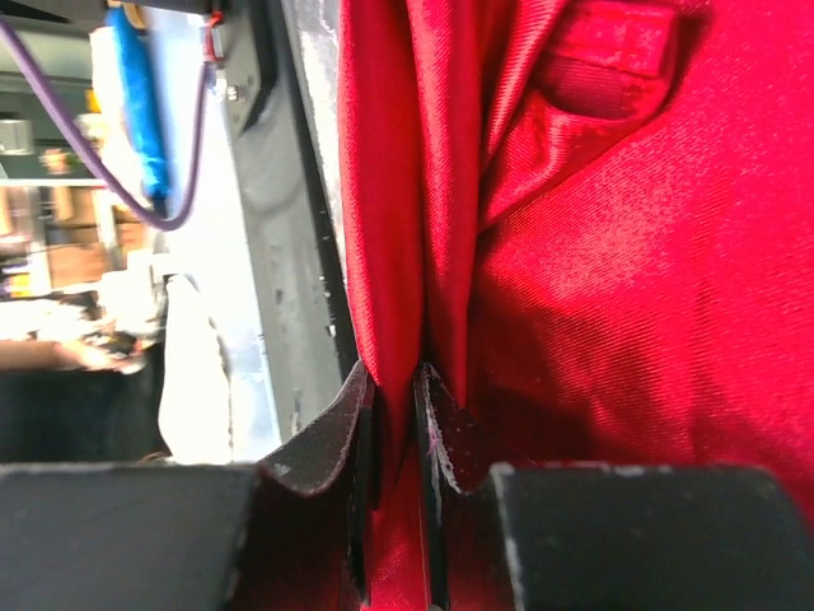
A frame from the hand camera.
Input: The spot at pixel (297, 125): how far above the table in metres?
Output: 0.000 m
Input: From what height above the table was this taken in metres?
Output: 0.095 m
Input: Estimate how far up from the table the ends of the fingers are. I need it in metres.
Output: 0.020 m
